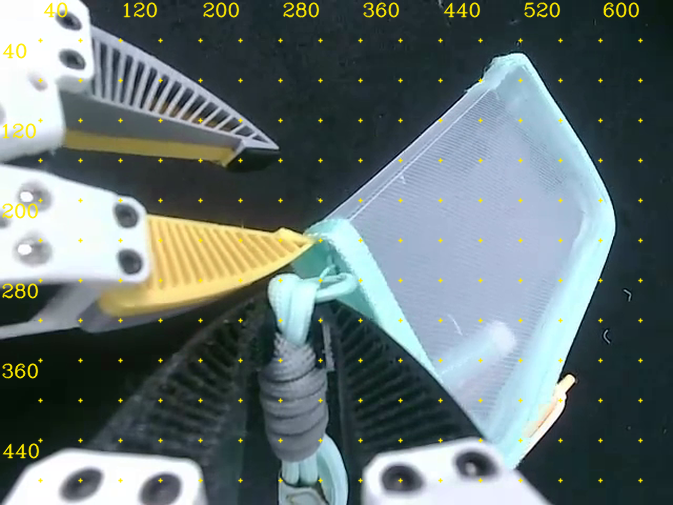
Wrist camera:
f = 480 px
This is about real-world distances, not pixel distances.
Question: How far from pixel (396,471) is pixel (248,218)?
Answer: roughly 0.188 m

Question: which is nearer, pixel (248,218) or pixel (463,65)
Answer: pixel (248,218)

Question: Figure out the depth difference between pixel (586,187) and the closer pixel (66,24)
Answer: roughly 0.193 m

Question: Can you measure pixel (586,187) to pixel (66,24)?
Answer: roughly 0.297 m

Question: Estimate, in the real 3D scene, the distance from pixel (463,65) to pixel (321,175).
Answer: roughly 0.119 m

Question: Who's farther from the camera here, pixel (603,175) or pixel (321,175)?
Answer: pixel (603,175)

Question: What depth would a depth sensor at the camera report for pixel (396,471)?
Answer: roughly 0.076 m

